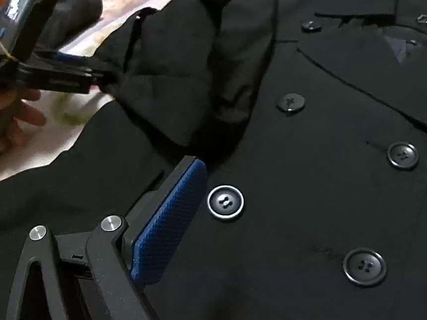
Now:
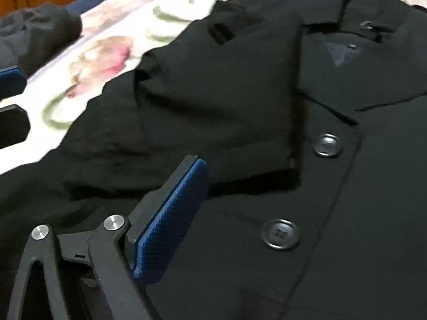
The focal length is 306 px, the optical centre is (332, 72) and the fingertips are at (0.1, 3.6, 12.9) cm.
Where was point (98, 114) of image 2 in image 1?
[117, 110]
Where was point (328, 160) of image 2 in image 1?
[404, 172]
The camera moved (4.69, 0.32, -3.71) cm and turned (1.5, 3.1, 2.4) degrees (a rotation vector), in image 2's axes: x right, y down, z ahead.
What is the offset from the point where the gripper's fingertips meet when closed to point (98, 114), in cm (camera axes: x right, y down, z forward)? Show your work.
In image 1: (117, 110)
Lens distortion: too large to triangulate
Depth by eye: about 24.5 cm
Right of the camera: about -24.1 cm
Down from the camera: about 4.4 cm
From the fingertips = (right, down, depth) - fingertips = (-24.1, 4.4, 24.5) - (0.1, 3.6, 12.9) = (-24.2, 0.8, 11.6) cm
If I closed now, would that point be between the fingertips? no
